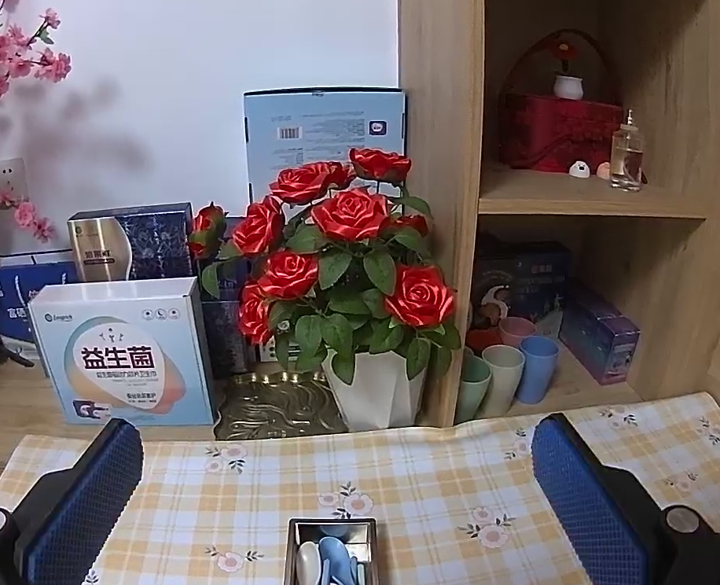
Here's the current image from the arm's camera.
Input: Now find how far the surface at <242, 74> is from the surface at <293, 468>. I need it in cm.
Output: Roughly 67.0 centimeters.
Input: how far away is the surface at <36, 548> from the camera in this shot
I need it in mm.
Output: The surface at <36, 548> sits about 59 millimeters away.
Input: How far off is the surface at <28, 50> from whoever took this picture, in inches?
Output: Roughly 23.3 inches from the viewpoint.
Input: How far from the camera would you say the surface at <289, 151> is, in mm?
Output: It's about 785 millimeters away.
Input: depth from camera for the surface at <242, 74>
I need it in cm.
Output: The camera is 79.8 centimeters from the surface at <242, 74>.
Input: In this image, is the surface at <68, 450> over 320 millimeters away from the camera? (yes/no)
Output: yes
